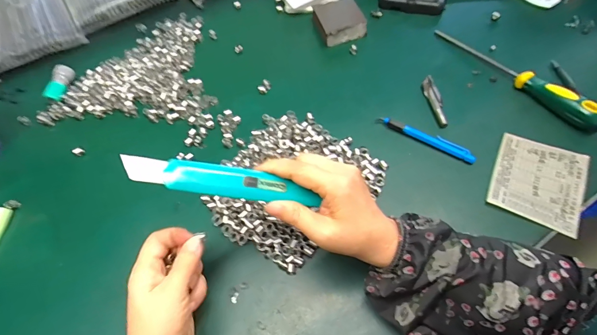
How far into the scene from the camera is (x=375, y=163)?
0.393m

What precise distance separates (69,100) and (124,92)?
0.270 ft

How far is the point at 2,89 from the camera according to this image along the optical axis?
20.81 inches

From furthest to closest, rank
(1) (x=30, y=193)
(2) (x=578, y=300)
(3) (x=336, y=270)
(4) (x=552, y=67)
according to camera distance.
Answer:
(4) (x=552, y=67) > (1) (x=30, y=193) > (3) (x=336, y=270) > (2) (x=578, y=300)

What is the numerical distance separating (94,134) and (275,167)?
334mm

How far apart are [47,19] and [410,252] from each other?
71.3 centimetres

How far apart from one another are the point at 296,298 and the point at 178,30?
0.486 m

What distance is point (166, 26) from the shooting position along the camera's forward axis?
1.888 ft

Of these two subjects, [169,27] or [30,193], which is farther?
[169,27]

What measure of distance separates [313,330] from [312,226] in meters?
0.119

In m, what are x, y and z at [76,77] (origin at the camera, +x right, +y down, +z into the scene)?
(-0.350, -0.142, 0.517)

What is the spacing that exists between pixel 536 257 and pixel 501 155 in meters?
0.162

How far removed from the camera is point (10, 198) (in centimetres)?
41.5

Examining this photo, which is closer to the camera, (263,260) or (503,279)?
(503,279)

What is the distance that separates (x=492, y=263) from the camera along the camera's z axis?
271mm

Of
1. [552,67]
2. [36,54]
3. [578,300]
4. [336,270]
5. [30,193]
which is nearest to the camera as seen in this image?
[578,300]

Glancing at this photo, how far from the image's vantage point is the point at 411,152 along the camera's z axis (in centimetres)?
40.7

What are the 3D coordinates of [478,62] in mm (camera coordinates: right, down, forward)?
(260, -151, 473)

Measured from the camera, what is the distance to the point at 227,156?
428mm

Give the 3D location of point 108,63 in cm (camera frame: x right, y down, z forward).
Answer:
(-30.8, -16.8, 53.0)

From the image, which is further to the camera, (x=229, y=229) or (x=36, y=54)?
(x=36, y=54)

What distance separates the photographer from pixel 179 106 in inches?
18.52

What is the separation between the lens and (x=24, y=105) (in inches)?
19.75
